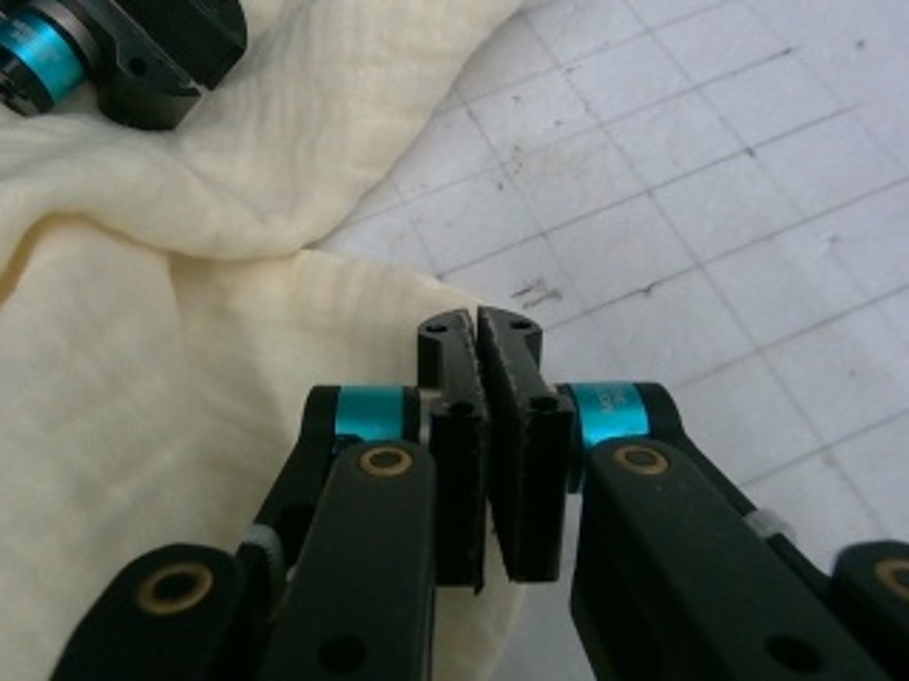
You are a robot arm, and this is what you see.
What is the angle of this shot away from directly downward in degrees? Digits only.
23
